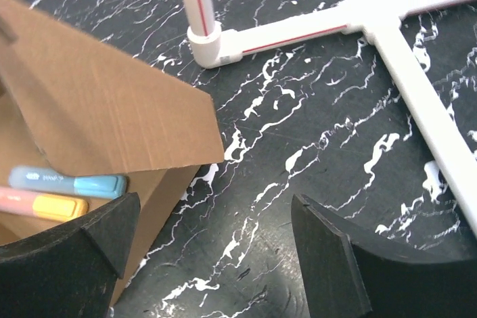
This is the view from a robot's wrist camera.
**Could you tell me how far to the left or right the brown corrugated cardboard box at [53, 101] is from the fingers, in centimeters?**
I need to move sideways to line up with the brown corrugated cardboard box at [53, 101], and the move is 5.0 cm to the left.

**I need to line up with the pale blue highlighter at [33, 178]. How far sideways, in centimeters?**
The left/right displacement of the pale blue highlighter at [33, 178] relative to the tool tip is 18.0 cm to the left.

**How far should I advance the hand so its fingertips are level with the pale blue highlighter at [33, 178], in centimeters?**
In the pointing direction, the distance still to close between the jaws and the pale blue highlighter at [33, 178] is 9.1 cm.

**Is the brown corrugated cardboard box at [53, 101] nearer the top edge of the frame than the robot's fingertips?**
Yes.

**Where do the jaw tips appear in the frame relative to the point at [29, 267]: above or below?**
In the frame, the jaw tips are above the point at [29, 267].

